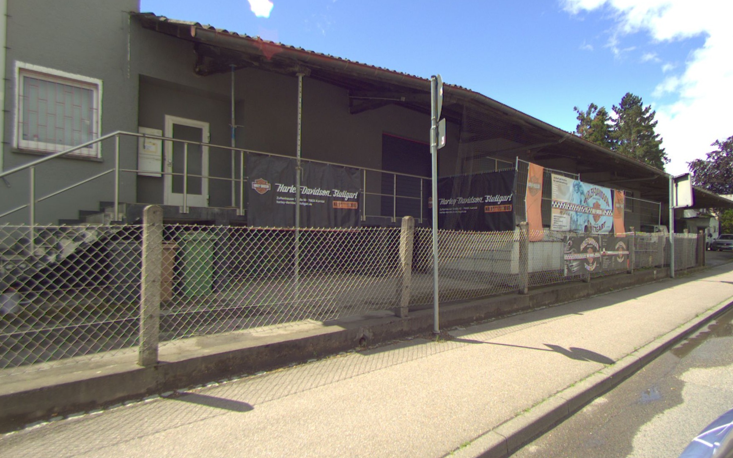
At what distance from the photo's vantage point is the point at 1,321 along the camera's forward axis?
17.0 feet

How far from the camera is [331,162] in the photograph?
906 cm

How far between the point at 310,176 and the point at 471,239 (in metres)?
4.22

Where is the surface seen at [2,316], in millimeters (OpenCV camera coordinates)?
(-4614, 1063, 5362)

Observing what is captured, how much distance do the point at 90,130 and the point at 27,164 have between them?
122cm

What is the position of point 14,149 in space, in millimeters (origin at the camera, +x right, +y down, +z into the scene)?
(-5720, -1246, 6881)

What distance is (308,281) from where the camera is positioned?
29.3ft

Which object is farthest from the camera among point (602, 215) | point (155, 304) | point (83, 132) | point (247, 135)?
point (602, 215)

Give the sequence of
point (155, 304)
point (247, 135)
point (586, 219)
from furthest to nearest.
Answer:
point (586, 219)
point (247, 135)
point (155, 304)

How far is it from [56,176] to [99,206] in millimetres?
783

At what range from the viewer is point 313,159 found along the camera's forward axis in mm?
10763

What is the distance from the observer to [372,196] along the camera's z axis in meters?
12.1

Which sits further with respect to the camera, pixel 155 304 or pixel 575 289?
pixel 575 289

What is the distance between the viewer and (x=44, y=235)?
23.4 feet

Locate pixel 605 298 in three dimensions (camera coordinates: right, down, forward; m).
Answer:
(5.02, 1.40, 8.78)

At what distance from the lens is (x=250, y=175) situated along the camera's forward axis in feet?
25.7

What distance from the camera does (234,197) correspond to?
26.1 ft

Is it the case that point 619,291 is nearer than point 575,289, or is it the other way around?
point 575,289

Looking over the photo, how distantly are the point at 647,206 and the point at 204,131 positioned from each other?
117 feet

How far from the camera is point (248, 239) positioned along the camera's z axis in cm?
964

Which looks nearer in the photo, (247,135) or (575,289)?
(575,289)

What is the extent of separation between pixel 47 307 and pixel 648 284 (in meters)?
13.2

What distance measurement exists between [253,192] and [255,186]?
0.11m
